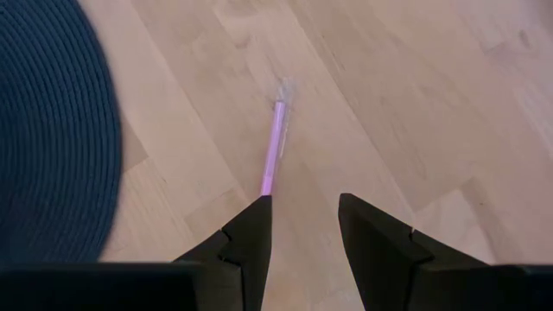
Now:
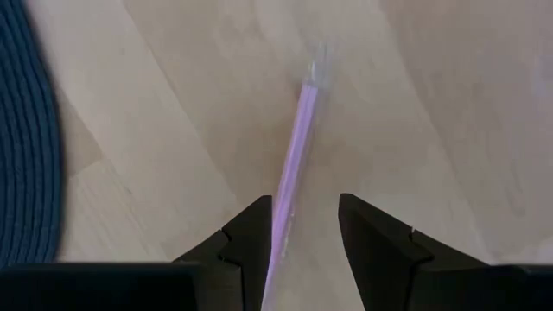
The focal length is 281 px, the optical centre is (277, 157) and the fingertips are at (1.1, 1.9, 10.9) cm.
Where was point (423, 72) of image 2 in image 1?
[350, 91]
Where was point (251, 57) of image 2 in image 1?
[244, 88]
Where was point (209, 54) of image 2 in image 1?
[218, 87]
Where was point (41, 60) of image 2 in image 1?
[113, 97]
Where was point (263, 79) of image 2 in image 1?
[251, 101]
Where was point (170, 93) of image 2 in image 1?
[194, 114]
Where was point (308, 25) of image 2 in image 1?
[277, 67]
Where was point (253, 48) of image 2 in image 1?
[245, 82]
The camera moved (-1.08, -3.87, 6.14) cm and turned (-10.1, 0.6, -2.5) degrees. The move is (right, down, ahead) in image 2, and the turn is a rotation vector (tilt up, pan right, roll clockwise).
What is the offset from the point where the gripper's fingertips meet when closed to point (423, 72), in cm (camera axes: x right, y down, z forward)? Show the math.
In image 1: (350, 91)
Lens distortion: small
With the camera's turn undone = (350, 91) rotated by (10.1, -0.6, 2.5) degrees = (355, 40)
Shift in x = 355 - 423 = -68 px
Pixels from centre = 355 - 277 = 78 px
Depth = (focal length * move right - pixels from centre * move ahead) / shift = (281 * (-1.08) - 78 * 6.14) / (-68) = (-303.48 - 478.92) / (-68) = -782.4 / (-68) = 11.5 cm
Right of the camera = (x - centre x) * depth / focal length = (423 - 277) * 11.5 / 281 = 6.0 cm
Down from the camera = (y - centre y) * depth / focal length = (72 - 157) * 11.5 / 281 = -3.5 cm
Offset = (right, down, depth) - fingertips = (6.0, -3.5, 11.5) - (1.1, 1.9, 10.9) = (4.9, -5.4, 0.6) cm
Would closing now pinch that exact spot? no
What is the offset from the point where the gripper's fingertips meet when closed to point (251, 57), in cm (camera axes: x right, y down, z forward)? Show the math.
In image 1: (244, 88)
Lens distortion: small
With the camera's turn undone = (244, 88) rotated by (10.1, -0.6, 2.5) degrees = (243, 31)
Shift in y = 31 - 57 = -26 px
Pixels from centre = 31 - 157 = -126 px
Depth = (focal length * move down - pixels from centre * move ahead) / shift = (281 * (-3.87) - (-126) * 6.14) / (-26) = (-1087.47 - (-773.64)) / (-26) = -313.83 / (-26) = 12.1 cm
Right of the camera = (x - centre x) * depth / focal length = (251 - 277) * 12.1 / 281 = -1.1 cm
Down from the camera = (y - centre y) * depth / focal length = (57 - 157) * 12.1 / 281 = -4.3 cm
Offset = (right, down, depth) - fingertips = (-1.1, -4.3, 12.1) - (1.1, 1.9, 10.9) = (-2.2, -6.2, 1.2) cm
Would closing now pinch that exact spot? no
